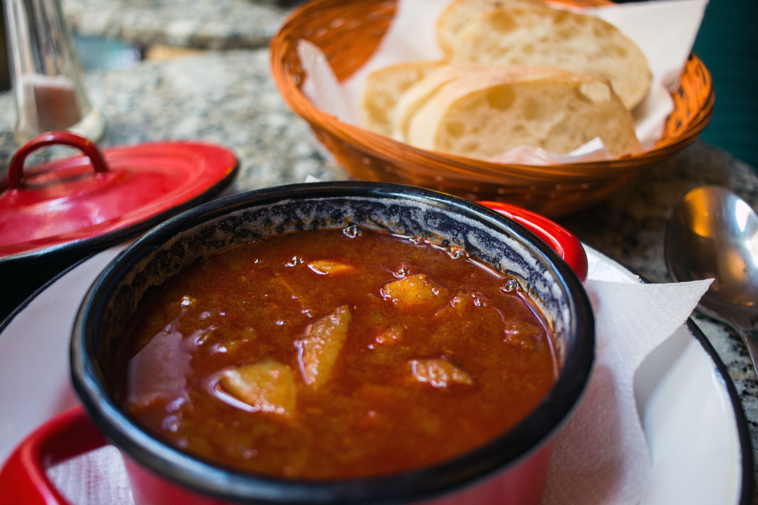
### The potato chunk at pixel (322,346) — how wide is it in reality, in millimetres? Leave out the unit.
11

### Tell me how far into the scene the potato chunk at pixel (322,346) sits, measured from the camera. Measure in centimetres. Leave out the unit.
20.9

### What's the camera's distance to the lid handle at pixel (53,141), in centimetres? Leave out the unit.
28.8

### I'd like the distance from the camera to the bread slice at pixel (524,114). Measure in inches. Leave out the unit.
12.8

